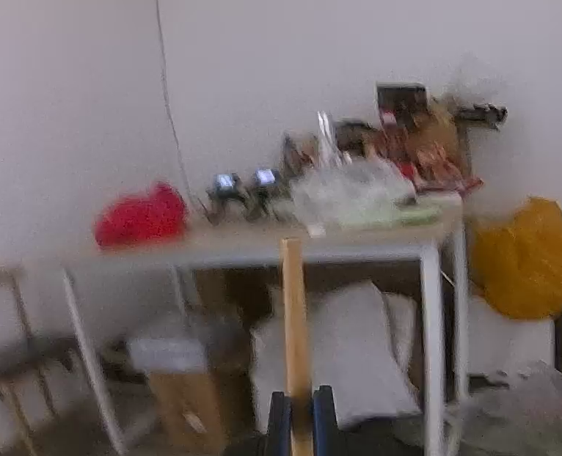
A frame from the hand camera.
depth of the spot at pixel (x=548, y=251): 4.7 ft.
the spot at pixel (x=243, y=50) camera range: 7.6 ft.
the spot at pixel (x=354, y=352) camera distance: 4.7 ft.
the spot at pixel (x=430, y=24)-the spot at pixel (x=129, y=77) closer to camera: The spot at pixel (x=430, y=24).
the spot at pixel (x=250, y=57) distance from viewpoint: 7.5 ft.
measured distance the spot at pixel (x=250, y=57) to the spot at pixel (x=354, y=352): 5.3 ft.
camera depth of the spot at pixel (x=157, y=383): 4.5 ft.
